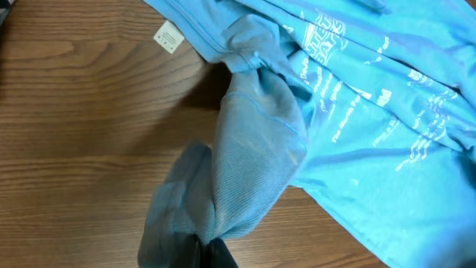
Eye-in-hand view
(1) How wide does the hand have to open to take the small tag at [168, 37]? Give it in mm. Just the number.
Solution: 26
